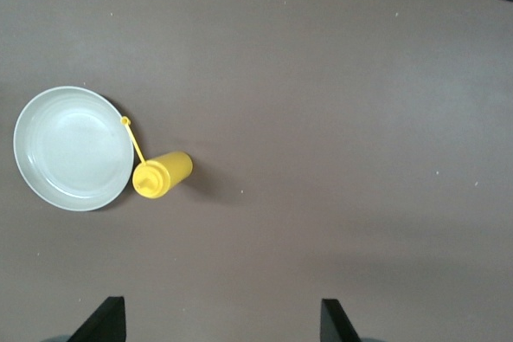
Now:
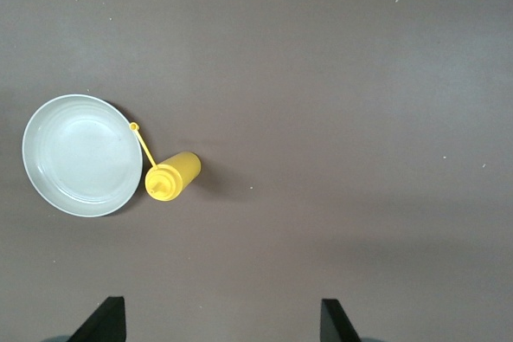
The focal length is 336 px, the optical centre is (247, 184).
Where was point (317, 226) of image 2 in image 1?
[305, 234]
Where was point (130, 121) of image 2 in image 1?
[122, 116]
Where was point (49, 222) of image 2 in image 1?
[36, 213]
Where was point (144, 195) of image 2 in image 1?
[133, 191]
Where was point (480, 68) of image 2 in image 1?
[476, 86]
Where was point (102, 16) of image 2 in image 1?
[103, 10]
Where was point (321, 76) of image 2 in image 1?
[318, 84]
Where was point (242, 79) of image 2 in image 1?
[239, 82]
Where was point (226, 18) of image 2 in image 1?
[226, 21]
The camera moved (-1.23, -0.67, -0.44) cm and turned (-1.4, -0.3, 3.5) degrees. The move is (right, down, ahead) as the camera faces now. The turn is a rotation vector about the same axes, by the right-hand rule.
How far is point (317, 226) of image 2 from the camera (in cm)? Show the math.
Same point in image 1: (305, 234)
Lens distortion: small
With the camera's turn undone = (305, 234) rotated by (1.4, 0.3, -3.5) degrees = (309, 222)
Disparity in x = 309 - 317 = -8 px, too small to triangulate
Depth by eye ~ 56.3 cm
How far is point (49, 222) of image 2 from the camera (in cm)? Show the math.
Same point in image 1: (36, 213)
Lens distortion: small
With the camera's turn undone = (36, 213) rotated by (1.4, 0.3, -3.5) degrees = (41, 217)
Disparity in x = 41 - 49 = -8 px, too small to triangulate
Depth by eye ~ 58.7 cm
